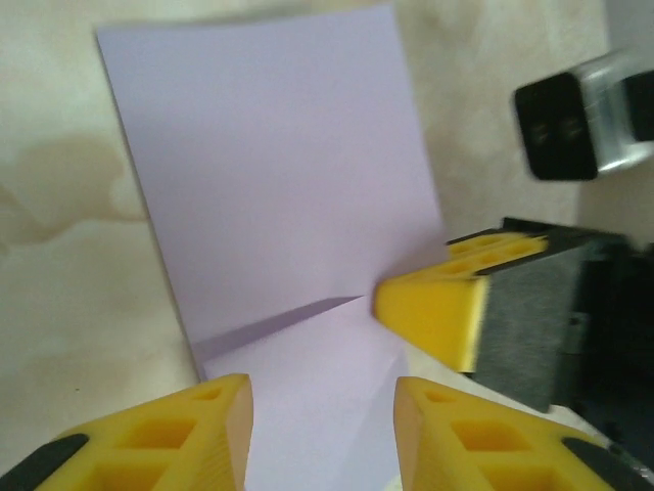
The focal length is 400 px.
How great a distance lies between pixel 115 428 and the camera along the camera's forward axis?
0.07m

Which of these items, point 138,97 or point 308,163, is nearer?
point 138,97

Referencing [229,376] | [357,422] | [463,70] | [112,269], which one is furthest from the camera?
[463,70]

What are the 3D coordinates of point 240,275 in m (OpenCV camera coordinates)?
(-0.028, 0.009, 0.141)

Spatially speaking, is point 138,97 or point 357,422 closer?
point 138,97

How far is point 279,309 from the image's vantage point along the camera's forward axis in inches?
5.80

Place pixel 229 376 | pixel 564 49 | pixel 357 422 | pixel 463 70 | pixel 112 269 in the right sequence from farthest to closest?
1. pixel 564 49
2. pixel 463 70
3. pixel 357 422
4. pixel 112 269
5. pixel 229 376

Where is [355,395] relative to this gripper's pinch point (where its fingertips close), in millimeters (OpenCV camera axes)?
(13, 24, 66)

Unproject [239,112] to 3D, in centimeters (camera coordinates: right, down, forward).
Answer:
(-2.9, -4.9, 14.4)

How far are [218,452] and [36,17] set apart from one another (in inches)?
4.71

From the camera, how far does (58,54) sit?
110mm

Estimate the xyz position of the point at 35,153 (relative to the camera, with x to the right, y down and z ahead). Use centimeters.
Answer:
(-7.5, -2.5, 10.5)

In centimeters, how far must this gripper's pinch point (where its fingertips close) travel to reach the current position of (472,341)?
5.9

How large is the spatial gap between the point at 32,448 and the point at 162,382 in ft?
0.11

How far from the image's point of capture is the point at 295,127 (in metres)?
0.15

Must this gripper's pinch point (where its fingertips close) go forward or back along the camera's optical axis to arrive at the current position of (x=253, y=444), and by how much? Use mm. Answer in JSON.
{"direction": "forward", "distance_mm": 45}

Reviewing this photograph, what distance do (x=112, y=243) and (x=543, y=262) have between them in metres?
0.13

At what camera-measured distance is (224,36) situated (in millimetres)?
143

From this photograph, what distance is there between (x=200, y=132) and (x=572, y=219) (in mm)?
348

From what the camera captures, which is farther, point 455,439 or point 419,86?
point 419,86

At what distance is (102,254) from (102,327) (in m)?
0.02

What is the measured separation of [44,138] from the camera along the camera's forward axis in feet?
0.35

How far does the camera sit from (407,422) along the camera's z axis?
8.2 cm

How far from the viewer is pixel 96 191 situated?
0.11m

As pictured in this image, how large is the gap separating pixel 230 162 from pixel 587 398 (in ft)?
0.50

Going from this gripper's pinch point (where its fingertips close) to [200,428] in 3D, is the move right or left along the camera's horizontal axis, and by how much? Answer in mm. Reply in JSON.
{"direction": "left", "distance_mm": 21}

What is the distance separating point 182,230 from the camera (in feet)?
0.42
